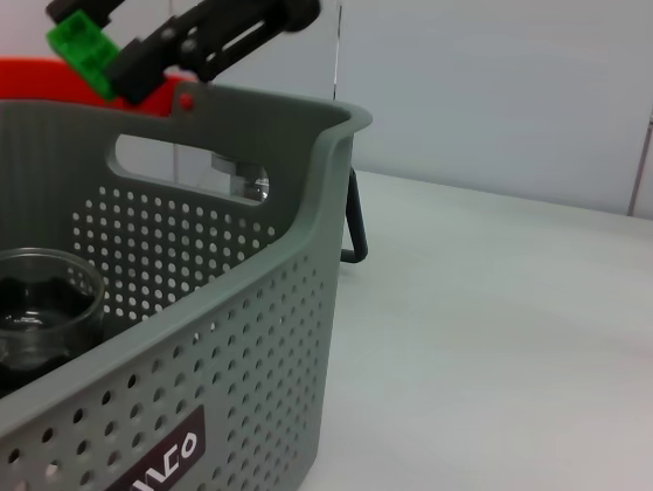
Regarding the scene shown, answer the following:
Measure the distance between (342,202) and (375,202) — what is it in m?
0.511

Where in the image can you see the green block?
(83, 48)

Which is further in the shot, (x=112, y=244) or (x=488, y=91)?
(x=488, y=91)

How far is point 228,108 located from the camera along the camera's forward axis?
0.387m

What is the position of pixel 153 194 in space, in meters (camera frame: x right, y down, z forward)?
(-0.104, -0.031, 0.427)

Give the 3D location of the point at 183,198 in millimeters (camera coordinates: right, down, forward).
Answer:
(-84, -28, 419)

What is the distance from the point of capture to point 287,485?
34.3 centimetres

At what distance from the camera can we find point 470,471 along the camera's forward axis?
396 millimetres

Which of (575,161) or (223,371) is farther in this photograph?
(575,161)

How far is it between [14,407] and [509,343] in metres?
0.430

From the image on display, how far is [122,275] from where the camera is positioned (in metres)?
0.450

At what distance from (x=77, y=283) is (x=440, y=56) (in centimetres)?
62.2

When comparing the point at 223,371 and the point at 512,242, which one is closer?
the point at 223,371

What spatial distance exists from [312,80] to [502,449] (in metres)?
0.649

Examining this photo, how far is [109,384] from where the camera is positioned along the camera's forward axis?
0.636 feet

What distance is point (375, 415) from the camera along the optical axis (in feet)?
1.438

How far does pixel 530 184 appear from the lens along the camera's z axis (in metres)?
0.898

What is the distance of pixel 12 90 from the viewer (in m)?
0.422
